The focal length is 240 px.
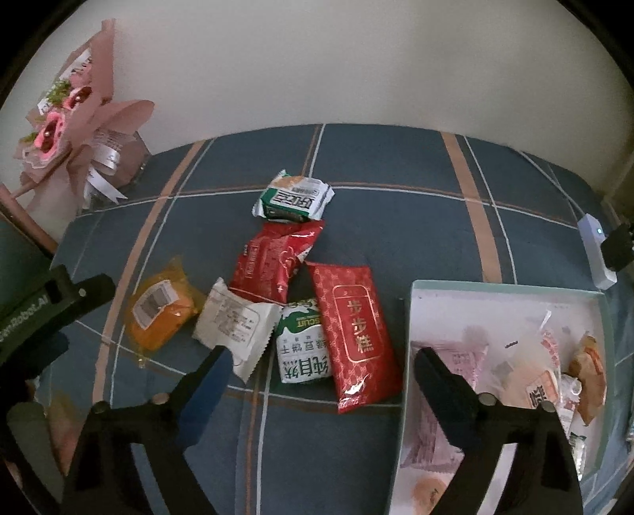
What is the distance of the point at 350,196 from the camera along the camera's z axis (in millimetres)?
251

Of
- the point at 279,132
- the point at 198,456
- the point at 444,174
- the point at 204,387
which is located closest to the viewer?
the point at 204,387

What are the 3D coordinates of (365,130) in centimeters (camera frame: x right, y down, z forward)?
(6.6, -21.9, 30.9)

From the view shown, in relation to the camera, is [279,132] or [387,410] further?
[279,132]

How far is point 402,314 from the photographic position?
0.629ft

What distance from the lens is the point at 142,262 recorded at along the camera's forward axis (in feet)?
0.814

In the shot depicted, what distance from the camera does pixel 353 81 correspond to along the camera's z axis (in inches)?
10.24

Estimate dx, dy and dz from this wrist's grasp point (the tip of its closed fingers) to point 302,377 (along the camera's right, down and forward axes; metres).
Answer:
(-0.014, 0.032, 0.030)

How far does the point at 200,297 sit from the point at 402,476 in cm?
22.4

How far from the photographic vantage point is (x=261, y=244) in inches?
7.71

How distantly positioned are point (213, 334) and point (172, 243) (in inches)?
5.92

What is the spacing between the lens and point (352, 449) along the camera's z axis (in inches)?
5.91

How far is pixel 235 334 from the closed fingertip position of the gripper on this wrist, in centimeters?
7.5

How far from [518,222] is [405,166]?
160mm

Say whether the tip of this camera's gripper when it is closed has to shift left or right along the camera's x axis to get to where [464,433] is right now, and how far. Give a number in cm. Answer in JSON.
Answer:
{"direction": "right", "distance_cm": 4.6}

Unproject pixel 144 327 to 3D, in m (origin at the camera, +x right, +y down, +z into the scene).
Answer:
(-0.150, 0.042, 0.166)

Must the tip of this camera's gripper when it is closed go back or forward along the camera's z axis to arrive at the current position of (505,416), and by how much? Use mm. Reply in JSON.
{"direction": "back", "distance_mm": 77}

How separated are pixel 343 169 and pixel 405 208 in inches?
3.58

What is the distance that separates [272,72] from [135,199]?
30.2cm

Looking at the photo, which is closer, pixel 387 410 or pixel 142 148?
pixel 387 410

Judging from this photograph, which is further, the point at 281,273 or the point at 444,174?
the point at 444,174

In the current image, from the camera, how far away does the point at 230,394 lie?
17.7 cm

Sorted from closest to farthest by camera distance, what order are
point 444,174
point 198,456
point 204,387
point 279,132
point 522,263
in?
point 204,387 < point 198,456 < point 522,263 < point 444,174 < point 279,132

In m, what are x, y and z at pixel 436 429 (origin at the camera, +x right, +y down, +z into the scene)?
(0.074, 0.096, 0.121)

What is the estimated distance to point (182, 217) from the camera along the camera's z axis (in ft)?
0.886

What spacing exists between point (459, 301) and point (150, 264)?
1.107ft

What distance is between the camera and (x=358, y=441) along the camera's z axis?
6.00 inches
